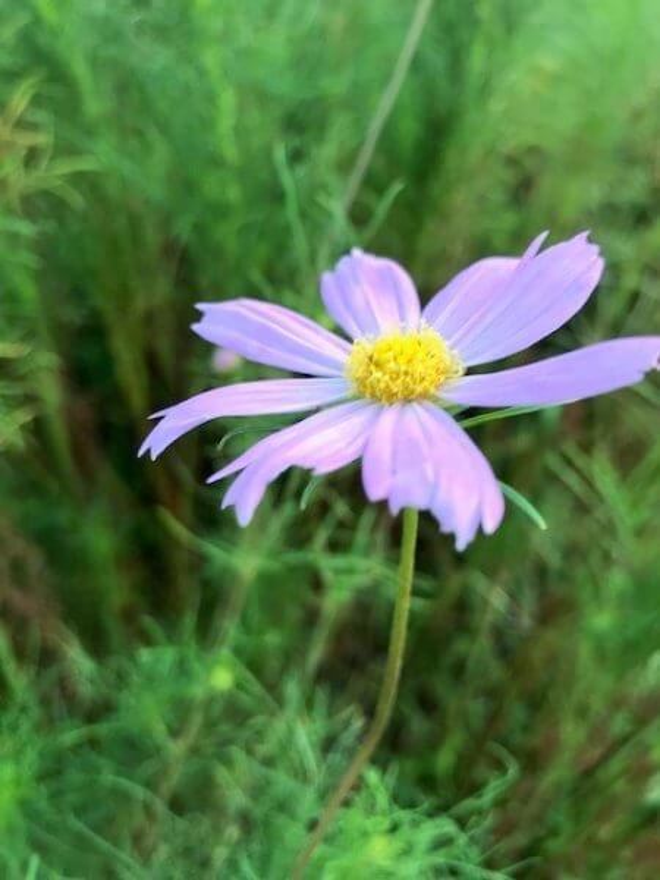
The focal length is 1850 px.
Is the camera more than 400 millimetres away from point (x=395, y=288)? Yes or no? no
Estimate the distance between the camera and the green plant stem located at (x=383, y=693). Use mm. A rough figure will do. 229
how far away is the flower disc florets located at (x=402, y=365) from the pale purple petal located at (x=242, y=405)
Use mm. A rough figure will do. 24
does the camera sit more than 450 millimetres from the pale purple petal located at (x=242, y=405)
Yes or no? no
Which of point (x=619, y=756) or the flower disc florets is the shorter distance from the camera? flower disc florets
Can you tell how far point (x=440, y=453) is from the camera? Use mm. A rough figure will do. 223
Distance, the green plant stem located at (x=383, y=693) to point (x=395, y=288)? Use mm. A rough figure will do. 79
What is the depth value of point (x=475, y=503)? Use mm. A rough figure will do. 215
